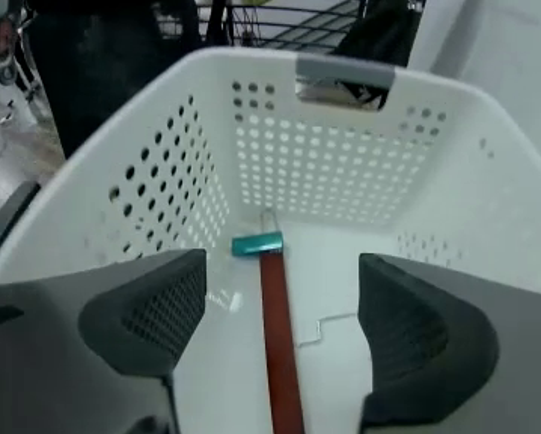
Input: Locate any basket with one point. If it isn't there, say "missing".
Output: x=323, y=158
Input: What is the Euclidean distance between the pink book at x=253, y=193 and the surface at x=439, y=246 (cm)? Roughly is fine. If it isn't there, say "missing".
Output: missing
